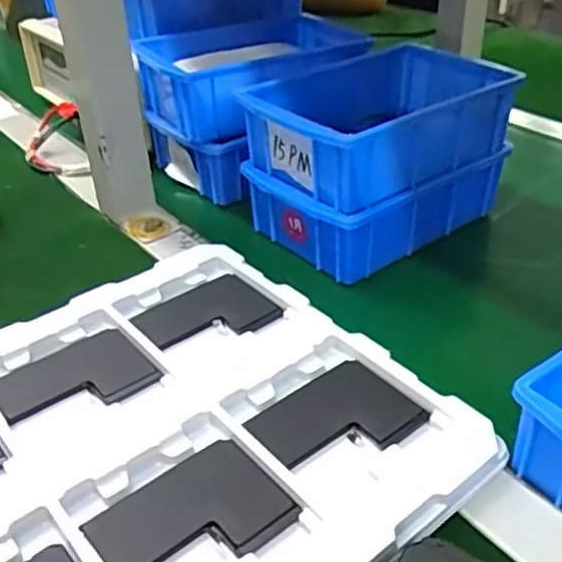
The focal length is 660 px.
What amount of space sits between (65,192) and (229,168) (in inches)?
7.02

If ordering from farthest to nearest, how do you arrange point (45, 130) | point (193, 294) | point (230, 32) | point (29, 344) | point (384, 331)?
point (45, 130) > point (230, 32) > point (384, 331) > point (193, 294) > point (29, 344)

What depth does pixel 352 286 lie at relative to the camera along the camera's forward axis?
1.742 feet

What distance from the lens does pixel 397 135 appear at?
1.552ft

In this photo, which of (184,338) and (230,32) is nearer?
(184,338)

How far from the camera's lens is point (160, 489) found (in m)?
0.349

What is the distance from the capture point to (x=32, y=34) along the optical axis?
822 millimetres

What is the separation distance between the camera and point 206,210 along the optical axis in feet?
2.099

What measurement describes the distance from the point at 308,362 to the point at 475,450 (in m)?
0.115

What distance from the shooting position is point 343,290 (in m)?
0.533

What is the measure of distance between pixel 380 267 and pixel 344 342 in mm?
112

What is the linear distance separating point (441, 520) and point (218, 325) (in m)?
0.199

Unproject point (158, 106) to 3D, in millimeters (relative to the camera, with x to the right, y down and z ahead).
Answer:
(-115, -164, 623)

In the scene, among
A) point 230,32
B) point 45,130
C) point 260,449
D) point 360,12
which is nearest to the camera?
point 260,449

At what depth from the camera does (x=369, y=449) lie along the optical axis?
14.56 inches

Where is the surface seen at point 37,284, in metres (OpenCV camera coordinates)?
(-0.197, 0.003, 0.534)

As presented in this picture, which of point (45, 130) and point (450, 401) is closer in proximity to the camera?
point (450, 401)

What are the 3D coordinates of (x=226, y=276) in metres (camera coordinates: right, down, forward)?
(-0.042, -0.004, 0.509)

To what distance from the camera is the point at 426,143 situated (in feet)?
1.636

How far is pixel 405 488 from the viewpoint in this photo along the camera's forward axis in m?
0.340

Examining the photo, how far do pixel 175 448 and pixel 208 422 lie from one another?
2.6 cm

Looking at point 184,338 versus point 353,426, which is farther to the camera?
point 184,338

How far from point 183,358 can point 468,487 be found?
194 mm
